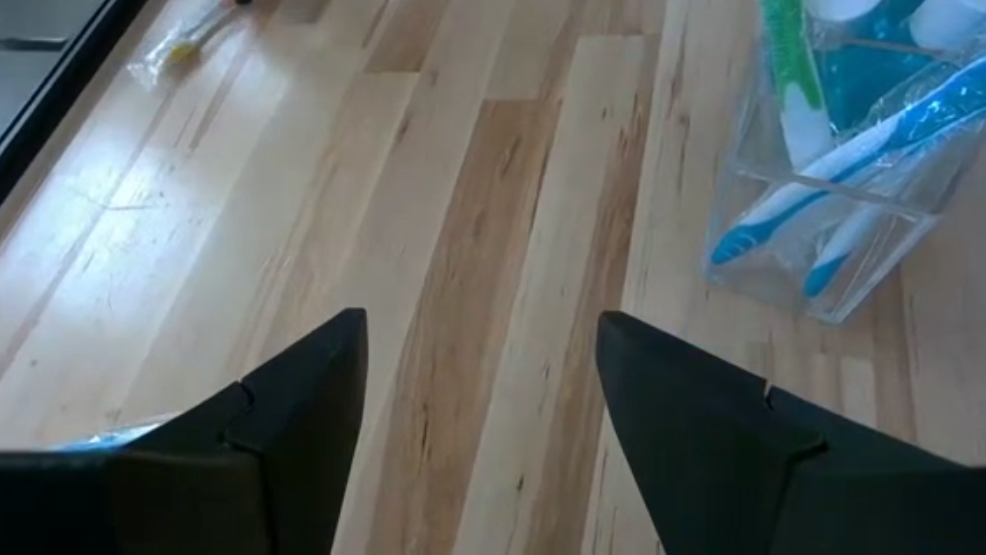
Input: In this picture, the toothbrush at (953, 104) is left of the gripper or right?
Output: right
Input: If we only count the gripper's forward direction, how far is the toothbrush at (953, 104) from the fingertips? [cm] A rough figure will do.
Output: 6
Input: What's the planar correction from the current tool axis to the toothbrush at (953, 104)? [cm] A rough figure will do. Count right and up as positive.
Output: (13, 4)
